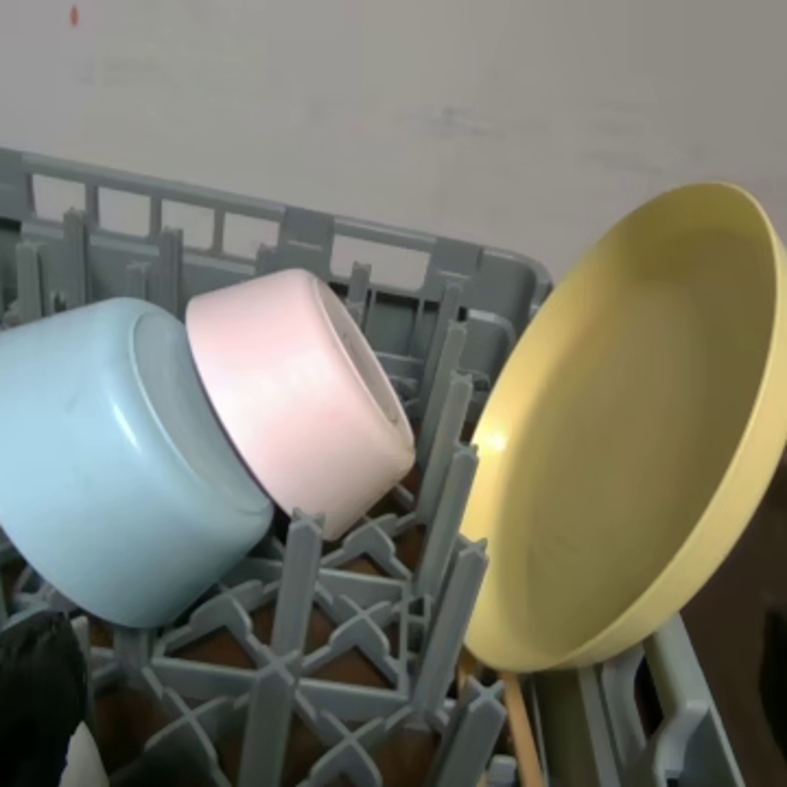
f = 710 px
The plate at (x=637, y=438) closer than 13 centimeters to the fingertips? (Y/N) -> N
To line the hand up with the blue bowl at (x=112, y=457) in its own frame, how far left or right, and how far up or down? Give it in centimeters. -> Left by 8.8 centimeters and down by 3.7 centimeters
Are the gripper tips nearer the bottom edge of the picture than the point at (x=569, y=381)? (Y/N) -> Y
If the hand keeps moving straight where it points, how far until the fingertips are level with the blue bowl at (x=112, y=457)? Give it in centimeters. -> Approximately 10.9 centimeters
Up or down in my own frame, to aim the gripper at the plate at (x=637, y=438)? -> Down
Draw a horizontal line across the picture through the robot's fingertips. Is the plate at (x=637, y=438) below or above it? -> Above
